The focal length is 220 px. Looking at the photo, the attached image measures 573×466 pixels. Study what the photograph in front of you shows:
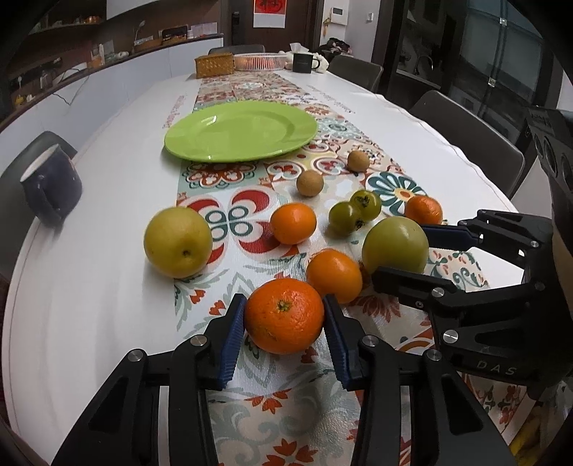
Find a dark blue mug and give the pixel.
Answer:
(50, 186)

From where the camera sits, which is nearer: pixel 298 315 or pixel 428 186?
pixel 298 315

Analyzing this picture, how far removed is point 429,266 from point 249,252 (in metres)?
0.159

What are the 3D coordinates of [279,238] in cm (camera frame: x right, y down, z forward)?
(-0.3, -0.4, 16.2)

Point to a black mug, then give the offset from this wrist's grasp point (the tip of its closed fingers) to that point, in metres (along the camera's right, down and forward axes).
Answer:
[303, 62], offset (0.081, -0.799, 0.562)

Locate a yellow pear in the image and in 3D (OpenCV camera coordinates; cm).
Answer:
(177, 242), at (-6.5, -0.1, 12.3)

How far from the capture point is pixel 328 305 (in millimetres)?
111

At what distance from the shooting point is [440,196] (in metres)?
0.239

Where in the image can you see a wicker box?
(214, 65)

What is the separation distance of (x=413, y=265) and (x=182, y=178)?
0.241 m

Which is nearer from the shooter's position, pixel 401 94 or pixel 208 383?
pixel 208 383

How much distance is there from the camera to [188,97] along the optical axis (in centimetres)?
45.8

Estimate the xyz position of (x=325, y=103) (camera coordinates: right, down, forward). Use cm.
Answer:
(9.6, -32.3, 42.7)

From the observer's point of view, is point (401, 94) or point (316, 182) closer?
point (316, 182)

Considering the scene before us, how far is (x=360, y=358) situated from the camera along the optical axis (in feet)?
0.239

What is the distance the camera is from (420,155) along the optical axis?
12.18 inches

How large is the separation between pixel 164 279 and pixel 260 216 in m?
0.098

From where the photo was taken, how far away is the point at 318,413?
0.101 metres

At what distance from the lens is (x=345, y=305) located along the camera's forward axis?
146mm

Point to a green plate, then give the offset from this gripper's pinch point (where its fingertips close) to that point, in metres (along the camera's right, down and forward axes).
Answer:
(242,131), offset (-0.061, -0.199, 0.159)

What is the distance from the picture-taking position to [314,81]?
24.08 inches

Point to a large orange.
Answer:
(285, 315)
